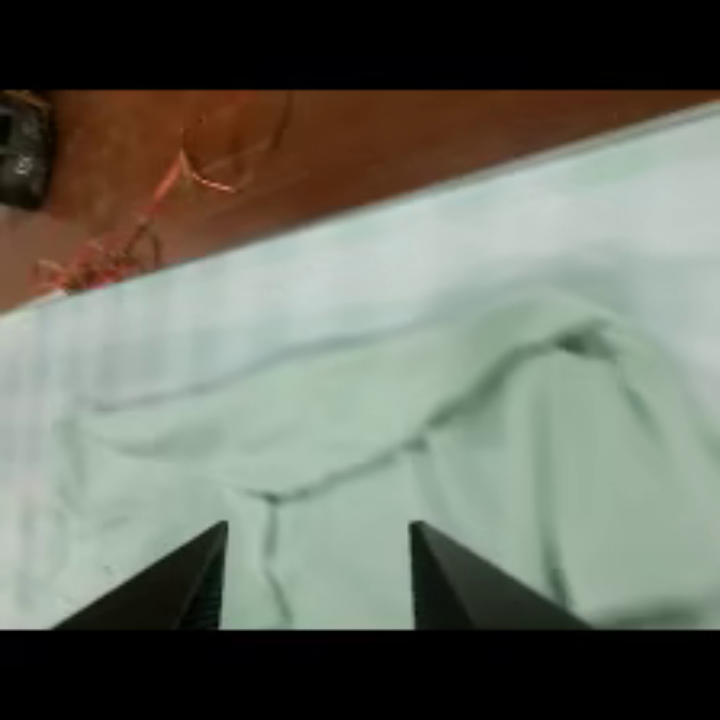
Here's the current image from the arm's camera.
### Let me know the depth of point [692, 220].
approx. 30.7 centimeters

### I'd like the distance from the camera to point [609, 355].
approx. 32.8 centimeters

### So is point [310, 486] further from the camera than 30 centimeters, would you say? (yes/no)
yes

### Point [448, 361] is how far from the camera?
approx. 38.9 centimeters

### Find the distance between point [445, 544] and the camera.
approx. 17.6 centimeters

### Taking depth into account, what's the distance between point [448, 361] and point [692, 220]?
approx. 13.1 centimeters

